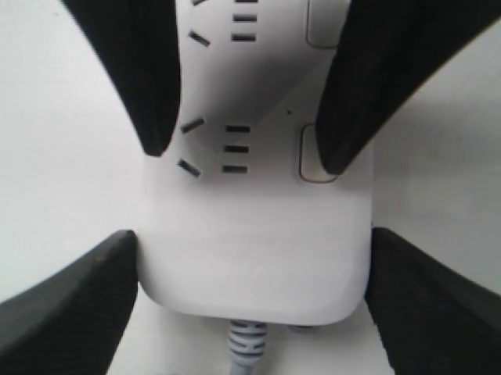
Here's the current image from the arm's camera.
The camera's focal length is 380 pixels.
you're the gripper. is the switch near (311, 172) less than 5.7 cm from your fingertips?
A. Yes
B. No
A
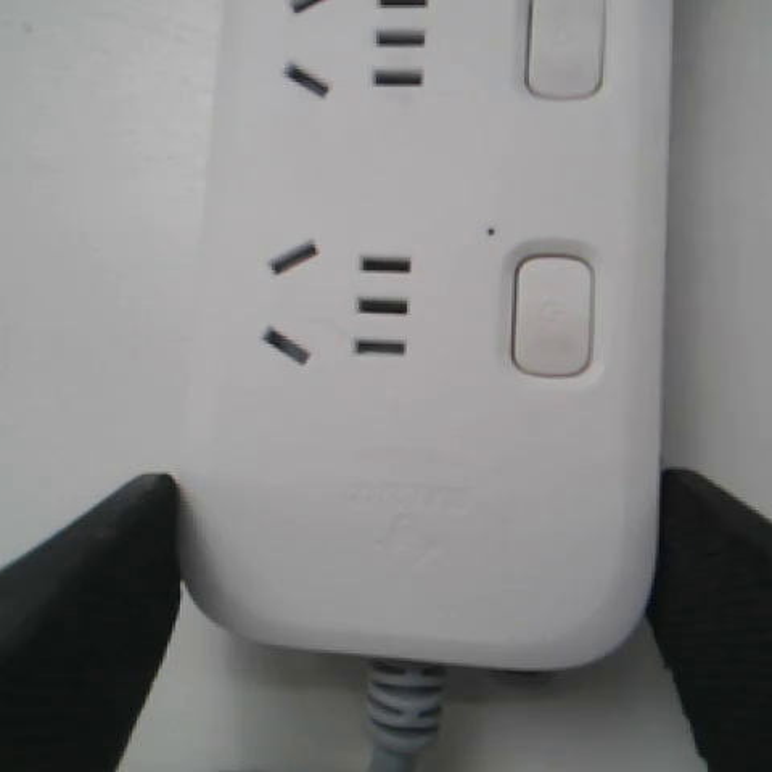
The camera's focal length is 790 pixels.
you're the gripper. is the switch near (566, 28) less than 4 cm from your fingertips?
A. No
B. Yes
A
